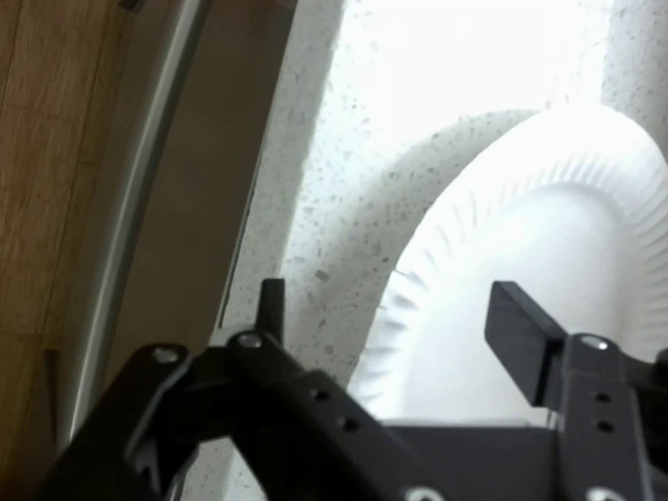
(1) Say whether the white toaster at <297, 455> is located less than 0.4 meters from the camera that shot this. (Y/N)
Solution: I can't find the white toaster in this picture.
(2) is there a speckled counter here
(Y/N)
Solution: Y.
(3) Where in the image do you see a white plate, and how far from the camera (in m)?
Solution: <529, 264>, 0.23 meters
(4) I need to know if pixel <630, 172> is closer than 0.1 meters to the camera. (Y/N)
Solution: N.
